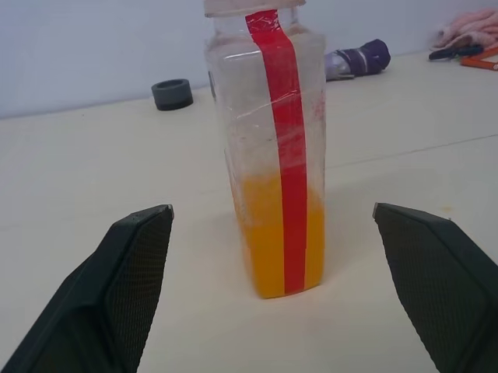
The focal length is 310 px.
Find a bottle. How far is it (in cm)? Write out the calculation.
Pixel: (273, 155)
Edges: (224, 149), (325, 147)
Apparent size = √((325 - 224)² + (149 - 147)²) = 101 px
Physical size ≈ 4.5 cm
Distance from the camera = focal length × physical size / apparent size = 310 × 4.5 / 101 = 13.8 cm
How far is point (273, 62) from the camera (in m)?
0.115
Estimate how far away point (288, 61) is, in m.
0.115
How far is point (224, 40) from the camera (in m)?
0.122
